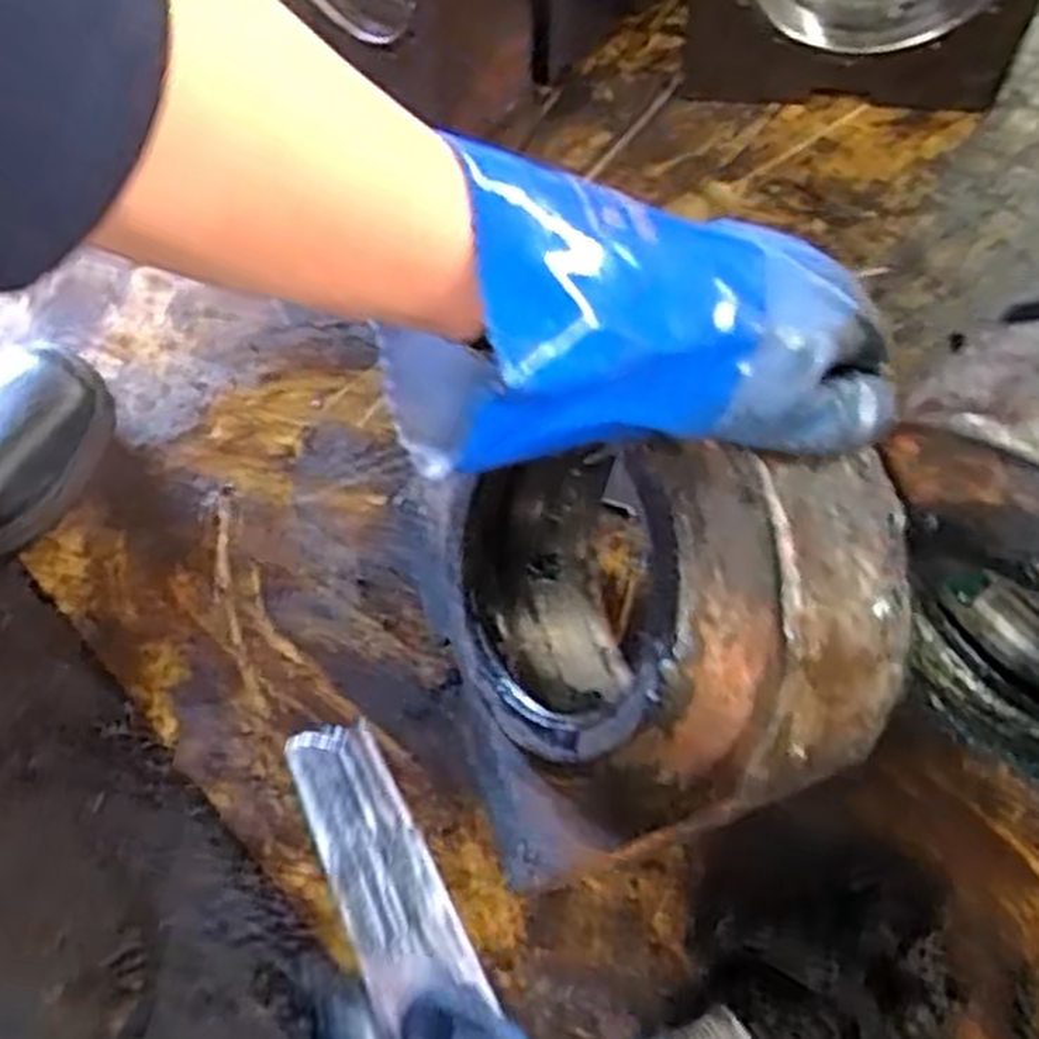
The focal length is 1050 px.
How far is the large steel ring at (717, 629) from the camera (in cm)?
47.8
